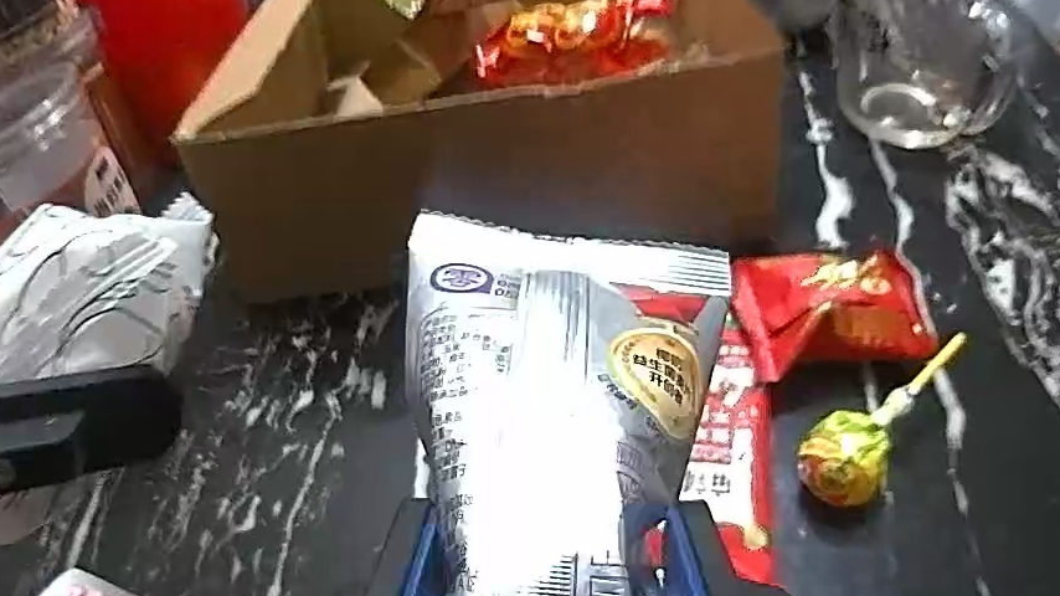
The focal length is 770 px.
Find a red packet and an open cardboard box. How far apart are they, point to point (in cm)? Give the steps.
Red packet: pixel (571, 36), depth ≈ 34.1 cm
Open cardboard box: pixel (483, 165), depth ≈ 27.7 cm
Difference across the image ≈ 8.3 cm
Depth difference = 34.1 − 27.7 = 6.4 cm
Straight-line distance = √(difference across the image² + depth difference²) = √(8.3² + 6.4²) = 10.5 cm
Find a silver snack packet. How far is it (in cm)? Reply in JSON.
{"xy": [559, 489], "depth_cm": 10.3}
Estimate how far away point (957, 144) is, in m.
0.357
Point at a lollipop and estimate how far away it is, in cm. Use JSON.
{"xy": [842, 452], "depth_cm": 21.1}
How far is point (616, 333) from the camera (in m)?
0.126
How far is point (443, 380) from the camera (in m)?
0.121
